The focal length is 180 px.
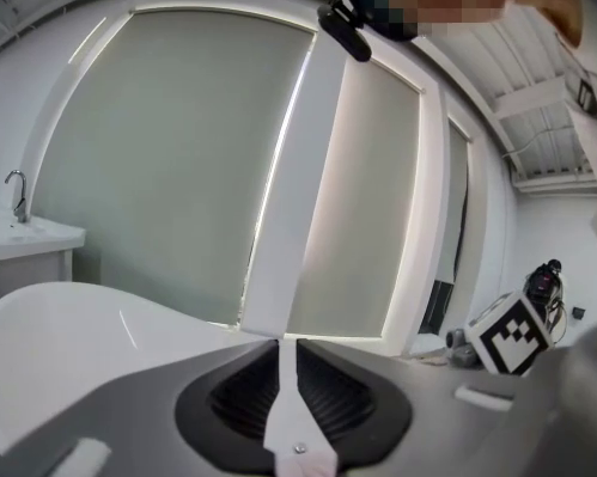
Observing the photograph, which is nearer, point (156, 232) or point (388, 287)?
point (156, 232)

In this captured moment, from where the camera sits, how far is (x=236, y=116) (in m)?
0.818

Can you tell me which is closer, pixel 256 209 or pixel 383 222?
pixel 256 209

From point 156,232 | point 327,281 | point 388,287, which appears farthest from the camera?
point 388,287

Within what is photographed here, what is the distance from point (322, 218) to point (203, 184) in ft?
2.047

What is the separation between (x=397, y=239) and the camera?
112.6cm

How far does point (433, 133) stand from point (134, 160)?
196.7 cm

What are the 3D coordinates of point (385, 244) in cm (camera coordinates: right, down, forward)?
(56.1, 3.3, 109.6)

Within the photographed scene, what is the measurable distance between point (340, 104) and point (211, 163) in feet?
2.767

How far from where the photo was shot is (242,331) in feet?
2.323

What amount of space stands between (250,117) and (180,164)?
43.2 centimetres

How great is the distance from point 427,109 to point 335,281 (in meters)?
1.647

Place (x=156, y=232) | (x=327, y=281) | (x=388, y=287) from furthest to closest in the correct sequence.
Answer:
1. (x=388, y=287)
2. (x=327, y=281)
3. (x=156, y=232)

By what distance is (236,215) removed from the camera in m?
0.832

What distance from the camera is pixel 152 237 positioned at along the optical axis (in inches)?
28.06

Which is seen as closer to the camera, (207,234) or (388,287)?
(207,234)

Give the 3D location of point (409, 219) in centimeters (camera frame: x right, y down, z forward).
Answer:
(77.8, -14.3, 115.5)

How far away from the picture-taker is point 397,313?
1071mm

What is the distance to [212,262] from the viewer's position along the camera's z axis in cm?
80.2

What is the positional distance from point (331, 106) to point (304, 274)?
2.948 feet

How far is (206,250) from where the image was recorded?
79.3 cm

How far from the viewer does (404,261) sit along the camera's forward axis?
1.149 meters

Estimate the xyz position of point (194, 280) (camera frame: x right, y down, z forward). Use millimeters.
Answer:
(-504, 198, 775)
